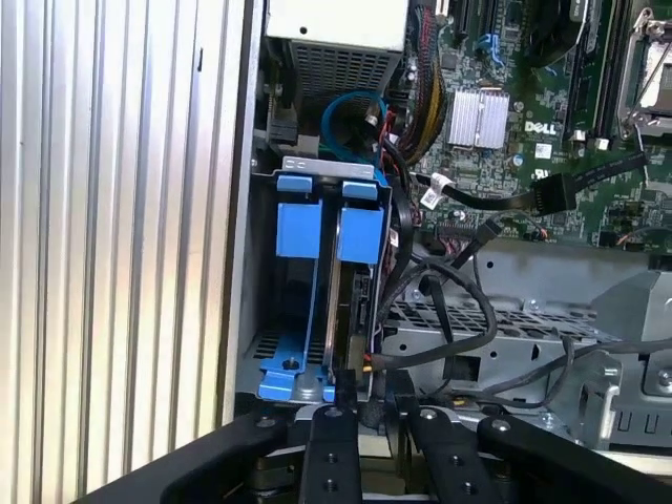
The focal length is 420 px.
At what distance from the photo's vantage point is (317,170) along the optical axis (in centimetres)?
19.8

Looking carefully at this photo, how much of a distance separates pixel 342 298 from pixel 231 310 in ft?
0.182

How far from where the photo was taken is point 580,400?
23.9cm

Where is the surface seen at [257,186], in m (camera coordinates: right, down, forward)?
(-0.038, -0.034, 0.200)

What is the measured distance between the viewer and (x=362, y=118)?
0.881ft

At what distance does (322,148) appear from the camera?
25.3 centimetres

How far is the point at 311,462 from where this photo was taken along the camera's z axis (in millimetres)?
91

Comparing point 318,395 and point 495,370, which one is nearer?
point 318,395

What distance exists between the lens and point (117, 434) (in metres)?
0.371

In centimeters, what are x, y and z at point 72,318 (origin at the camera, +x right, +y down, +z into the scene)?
(-22.9, 5.4, 35.6)

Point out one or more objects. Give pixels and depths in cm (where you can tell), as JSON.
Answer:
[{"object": "disk", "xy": [345, 305], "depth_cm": 21.2}, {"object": "black wire connector", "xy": [378, 366]}]

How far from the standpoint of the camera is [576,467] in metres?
0.091

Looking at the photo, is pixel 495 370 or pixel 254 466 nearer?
pixel 254 466

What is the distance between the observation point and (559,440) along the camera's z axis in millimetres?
103

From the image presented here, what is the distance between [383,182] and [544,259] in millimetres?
198

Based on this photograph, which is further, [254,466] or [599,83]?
[599,83]

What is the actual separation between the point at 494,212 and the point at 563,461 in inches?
10.65

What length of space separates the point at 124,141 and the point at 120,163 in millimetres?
19
